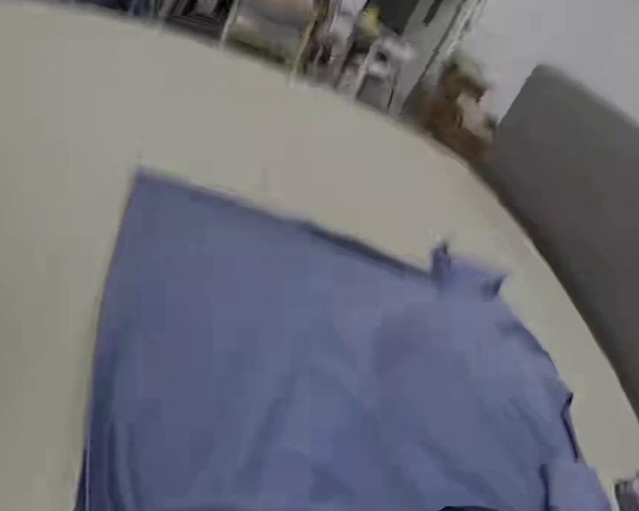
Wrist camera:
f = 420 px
the spot at 81,483 distance from lens (cm): 19.5
the spot at 318,508 distance from lens (cm): 26.0
the spot at 200,431 distance from lens (cm): 25.9
